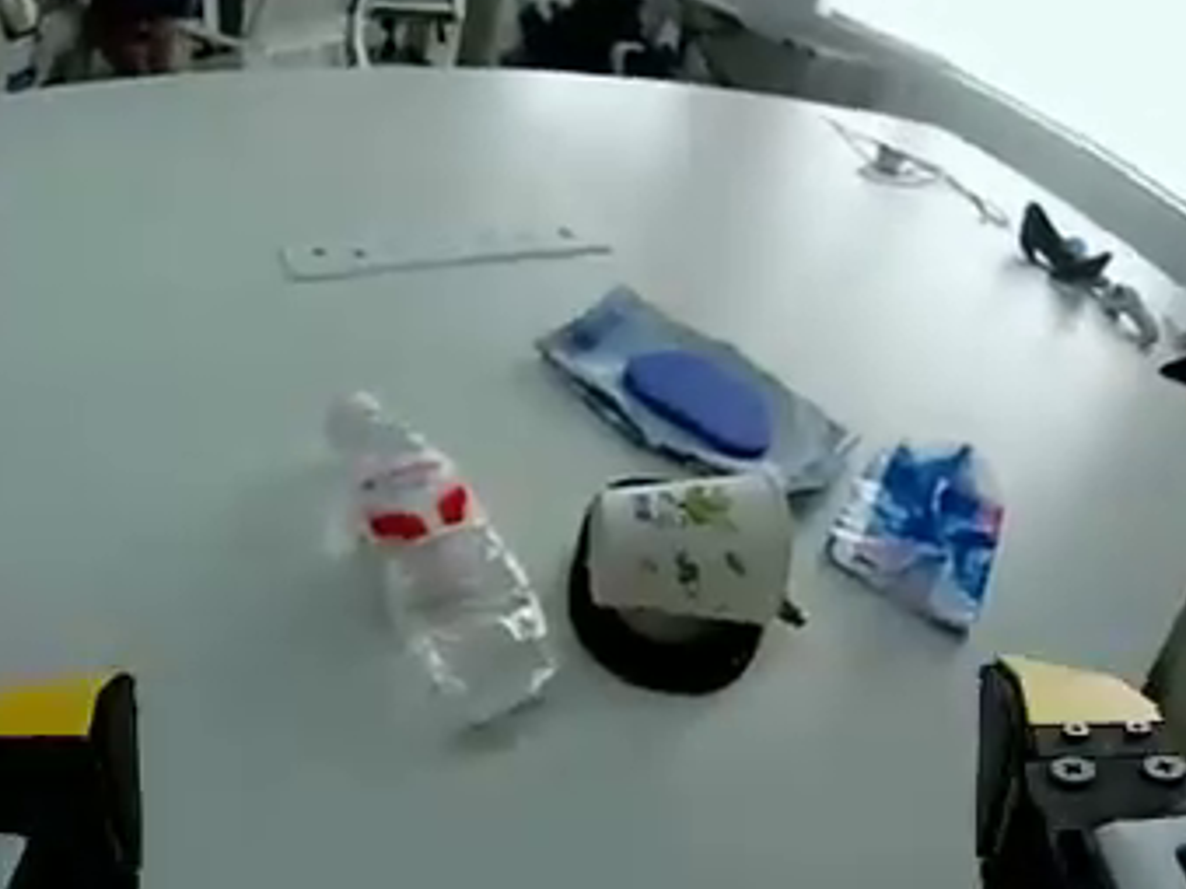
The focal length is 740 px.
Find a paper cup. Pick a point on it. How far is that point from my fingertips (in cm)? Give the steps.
Where the fingertips would meet: pixel (519, 651), depth ~ 12.4 cm
Paper cup: pixel (701, 544), depth ~ 30.4 cm
Ahead = object depth - fingertip depth = 30.4 - 12.4 = 18.0 cm
Right of the fingertips ~ 7.4 cm
Down from the fingertips ~ 2.6 cm
Straight-line distance = sqrt(ahead**2 + right**2 + down**2) = sqrt(18.0**2 + 7.4**2 + 2.6**2) = 19.6 cm
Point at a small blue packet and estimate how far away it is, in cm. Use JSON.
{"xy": [921, 509], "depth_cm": 42.1}
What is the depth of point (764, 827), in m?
0.263
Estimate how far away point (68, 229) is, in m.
0.536
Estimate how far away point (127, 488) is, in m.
0.344
